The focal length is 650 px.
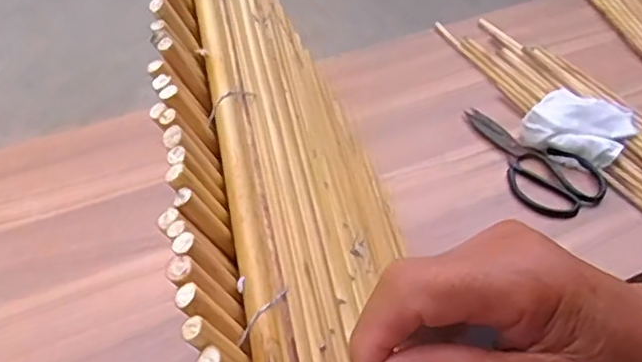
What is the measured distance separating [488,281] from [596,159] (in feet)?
2.072

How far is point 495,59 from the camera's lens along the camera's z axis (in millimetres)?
919

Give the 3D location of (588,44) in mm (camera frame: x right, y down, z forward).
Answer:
(372, -191, 936)

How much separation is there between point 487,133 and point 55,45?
38.33 inches

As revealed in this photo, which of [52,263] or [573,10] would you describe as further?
[573,10]

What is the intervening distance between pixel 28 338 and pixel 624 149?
0.677 metres

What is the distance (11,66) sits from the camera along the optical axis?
132.1 cm

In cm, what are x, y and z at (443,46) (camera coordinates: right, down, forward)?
(17.5, -19.4, 94.7)

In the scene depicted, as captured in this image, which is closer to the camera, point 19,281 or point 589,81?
point 19,281

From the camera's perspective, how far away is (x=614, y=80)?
884 millimetres

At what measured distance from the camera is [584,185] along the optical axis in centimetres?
75.9

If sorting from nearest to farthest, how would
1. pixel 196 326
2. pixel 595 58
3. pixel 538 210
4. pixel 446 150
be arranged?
pixel 196 326, pixel 538 210, pixel 446 150, pixel 595 58

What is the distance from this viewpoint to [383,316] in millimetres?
206

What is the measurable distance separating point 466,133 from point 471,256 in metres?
0.647

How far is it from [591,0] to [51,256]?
843 millimetres

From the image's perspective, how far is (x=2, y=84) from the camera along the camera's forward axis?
1286 mm

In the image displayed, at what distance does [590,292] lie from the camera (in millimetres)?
207

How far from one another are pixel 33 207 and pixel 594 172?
0.646 m

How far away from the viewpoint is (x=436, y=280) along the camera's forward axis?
203 millimetres

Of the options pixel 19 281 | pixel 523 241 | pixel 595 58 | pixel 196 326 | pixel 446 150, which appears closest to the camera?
pixel 196 326

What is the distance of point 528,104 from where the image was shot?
0.869 metres

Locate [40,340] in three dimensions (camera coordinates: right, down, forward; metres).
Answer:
(-0.272, 0.155, 0.614)

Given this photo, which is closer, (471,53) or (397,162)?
(397,162)
